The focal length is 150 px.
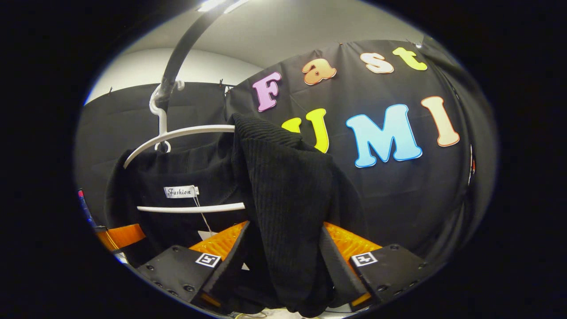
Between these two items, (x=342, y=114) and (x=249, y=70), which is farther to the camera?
(x=249, y=70)

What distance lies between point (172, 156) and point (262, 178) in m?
0.141

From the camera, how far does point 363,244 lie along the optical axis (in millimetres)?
76

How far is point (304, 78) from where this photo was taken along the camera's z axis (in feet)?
2.611

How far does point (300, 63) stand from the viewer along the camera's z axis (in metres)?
0.802

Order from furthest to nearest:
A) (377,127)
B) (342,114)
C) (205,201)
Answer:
(342,114) > (377,127) > (205,201)

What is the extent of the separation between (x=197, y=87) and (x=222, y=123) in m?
0.452

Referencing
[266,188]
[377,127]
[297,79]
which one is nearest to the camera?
[266,188]

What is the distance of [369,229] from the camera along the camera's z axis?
0.541 meters

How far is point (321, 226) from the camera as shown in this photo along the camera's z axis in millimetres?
119

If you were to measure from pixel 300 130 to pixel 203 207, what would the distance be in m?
0.770

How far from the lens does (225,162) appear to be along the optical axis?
13.9cm

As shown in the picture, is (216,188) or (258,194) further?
(216,188)

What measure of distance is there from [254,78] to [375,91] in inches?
37.94

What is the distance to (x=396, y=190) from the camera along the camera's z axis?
490 mm

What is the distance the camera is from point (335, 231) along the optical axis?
10.7 centimetres

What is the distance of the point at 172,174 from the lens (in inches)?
5.43

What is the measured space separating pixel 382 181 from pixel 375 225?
248 millimetres

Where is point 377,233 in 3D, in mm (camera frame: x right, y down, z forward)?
(466, 401, 512)

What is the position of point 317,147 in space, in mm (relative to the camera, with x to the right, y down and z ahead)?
(181, -98, 761)

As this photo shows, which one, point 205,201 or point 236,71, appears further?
point 236,71

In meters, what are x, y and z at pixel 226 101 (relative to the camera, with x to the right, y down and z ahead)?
(-0.537, -0.640, 1.115)

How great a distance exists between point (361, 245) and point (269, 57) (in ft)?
9.825
